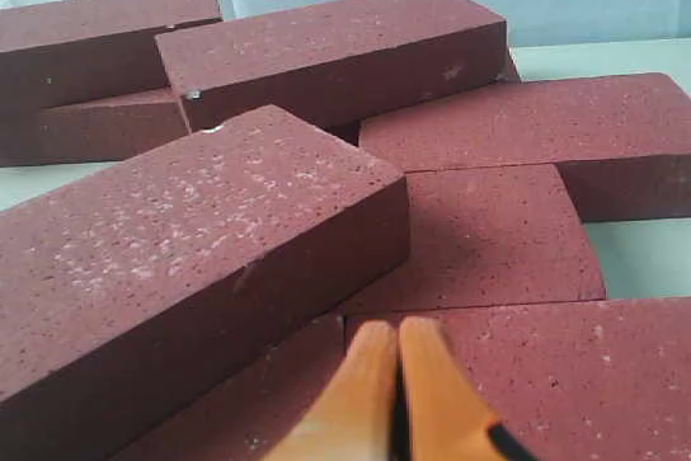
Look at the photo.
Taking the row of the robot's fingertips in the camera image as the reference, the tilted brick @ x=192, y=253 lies above it.
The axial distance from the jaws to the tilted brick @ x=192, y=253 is 0.133 meters.
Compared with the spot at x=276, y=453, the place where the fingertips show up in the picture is higher.
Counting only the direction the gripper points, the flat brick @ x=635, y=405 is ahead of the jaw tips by 0.098 meters.
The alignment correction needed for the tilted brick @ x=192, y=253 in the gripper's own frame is 0.085 meters to the left and 0.038 meters down.
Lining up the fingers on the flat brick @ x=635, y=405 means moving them 0.091 meters to the right and 0.088 meters down.
